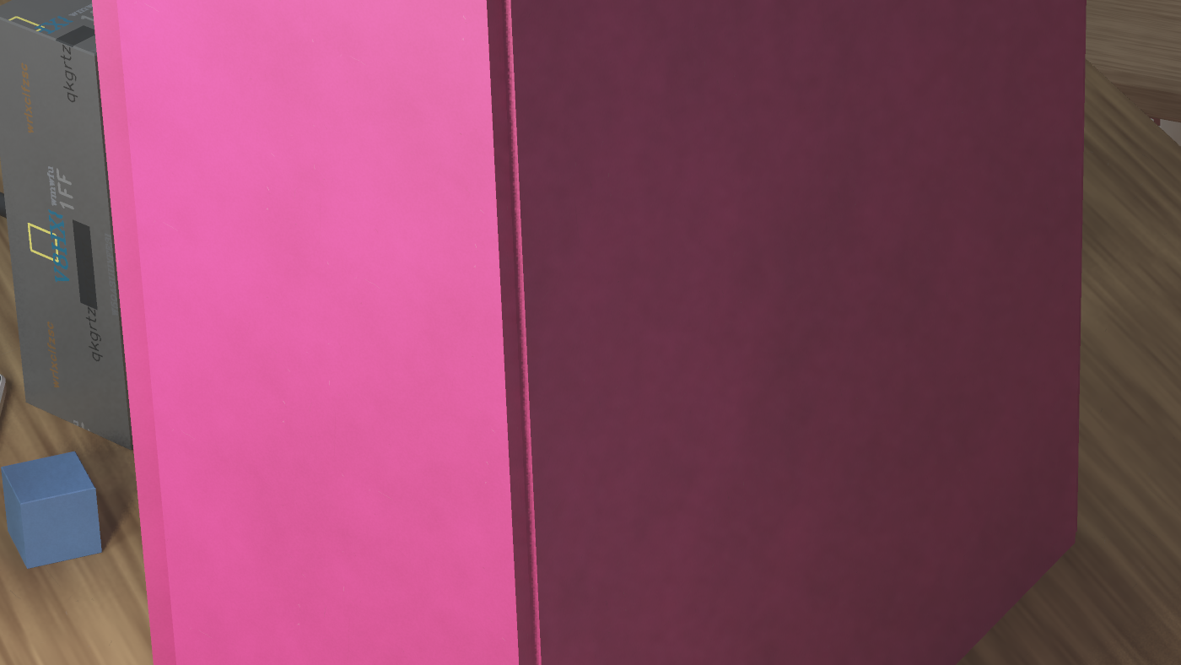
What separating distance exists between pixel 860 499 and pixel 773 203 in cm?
17.1

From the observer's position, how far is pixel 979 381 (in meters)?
2.00

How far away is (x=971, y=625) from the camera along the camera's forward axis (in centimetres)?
205.4

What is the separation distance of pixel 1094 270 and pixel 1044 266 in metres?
0.31

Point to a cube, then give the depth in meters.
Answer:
(51, 510), 2.127 meters

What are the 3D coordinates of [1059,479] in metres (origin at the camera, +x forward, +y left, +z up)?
(2.097, -0.197, -0.062)

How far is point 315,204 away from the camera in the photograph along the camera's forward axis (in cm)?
168.8

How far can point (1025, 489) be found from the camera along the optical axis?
2.07 metres

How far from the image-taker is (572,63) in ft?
5.44

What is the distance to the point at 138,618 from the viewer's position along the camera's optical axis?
2101 millimetres

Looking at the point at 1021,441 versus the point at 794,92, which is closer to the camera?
the point at 794,92

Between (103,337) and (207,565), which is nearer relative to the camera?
(207,565)

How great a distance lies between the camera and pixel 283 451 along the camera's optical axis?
1.75 m

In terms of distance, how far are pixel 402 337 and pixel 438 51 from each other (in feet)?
0.38

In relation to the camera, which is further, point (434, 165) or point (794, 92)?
point (794, 92)

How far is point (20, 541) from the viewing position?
2138 mm

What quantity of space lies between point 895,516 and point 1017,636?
0.423ft

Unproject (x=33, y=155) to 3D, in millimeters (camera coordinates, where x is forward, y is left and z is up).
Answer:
(2179, 242, 77)
